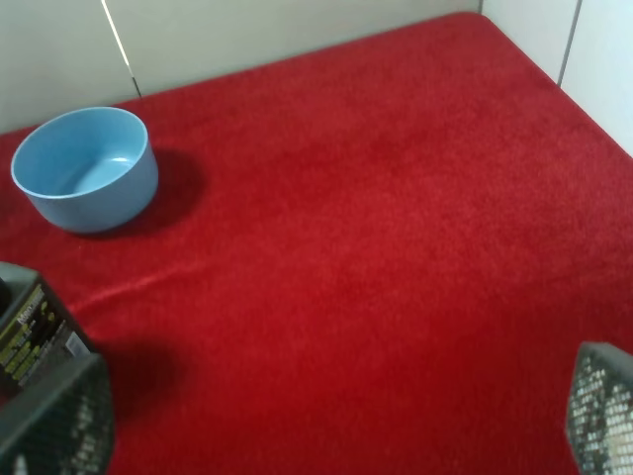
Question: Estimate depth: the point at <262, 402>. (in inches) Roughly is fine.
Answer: 16 in

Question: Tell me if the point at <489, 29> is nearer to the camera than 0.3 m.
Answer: No

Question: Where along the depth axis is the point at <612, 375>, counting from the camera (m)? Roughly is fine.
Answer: 0.11 m

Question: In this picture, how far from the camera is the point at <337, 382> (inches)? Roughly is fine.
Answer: 16 in

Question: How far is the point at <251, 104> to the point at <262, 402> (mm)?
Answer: 330 mm

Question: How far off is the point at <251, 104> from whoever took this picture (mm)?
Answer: 614 mm

